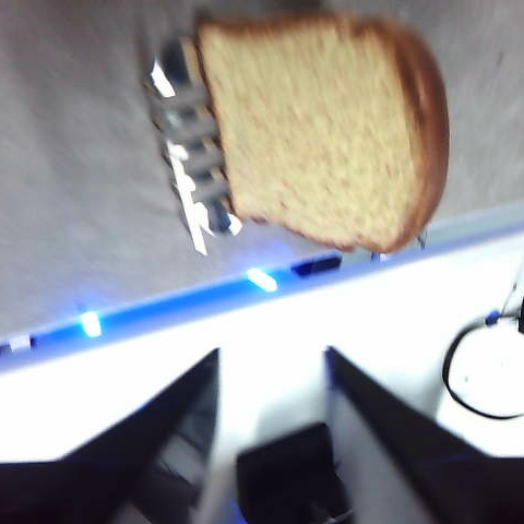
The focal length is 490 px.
> Looking down the gripper's axis, how far ahead of the tips is the bread?
A) 7.4 cm
B) 12.4 cm
C) 34.4 cm
D) 20.7 cm
B) 12.4 cm
> How far vertically does the bread sit from the gripper's forward line, in the gripper's own frame?
A) up by 5.9 cm
B) down by 5.9 cm
A) up by 5.9 cm
> How far must I translate sideways so my jaws align with the bread?
A) left by 2.3 cm
B) right by 2.3 cm
B) right by 2.3 cm
